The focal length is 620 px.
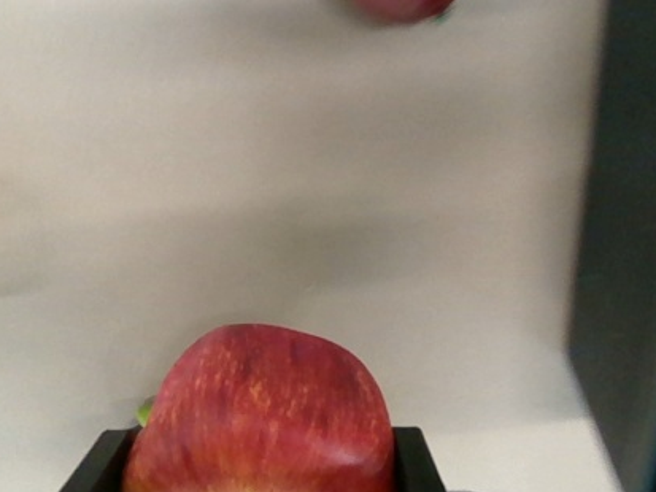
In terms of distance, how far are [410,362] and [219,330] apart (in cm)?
18.7

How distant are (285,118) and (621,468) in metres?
0.206

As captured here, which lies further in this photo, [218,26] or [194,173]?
[194,173]

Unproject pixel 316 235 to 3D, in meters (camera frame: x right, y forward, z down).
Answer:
(-0.006, 0.293, -0.005)

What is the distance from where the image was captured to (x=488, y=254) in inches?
11.91

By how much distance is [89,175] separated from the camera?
27.3cm

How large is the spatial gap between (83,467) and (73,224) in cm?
17.4

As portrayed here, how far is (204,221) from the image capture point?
0.942 feet

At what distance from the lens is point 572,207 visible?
291mm

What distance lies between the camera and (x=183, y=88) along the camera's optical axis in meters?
0.255

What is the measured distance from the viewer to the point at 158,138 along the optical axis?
0.872 ft

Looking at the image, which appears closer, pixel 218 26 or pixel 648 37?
pixel 648 37

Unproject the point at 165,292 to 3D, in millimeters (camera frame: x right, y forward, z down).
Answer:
(-81, 307, 23)

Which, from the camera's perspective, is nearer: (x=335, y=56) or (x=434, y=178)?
(x=335, y=56)

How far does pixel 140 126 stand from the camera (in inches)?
10.33

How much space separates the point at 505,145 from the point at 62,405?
0.900 feet

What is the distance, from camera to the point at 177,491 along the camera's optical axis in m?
0.127
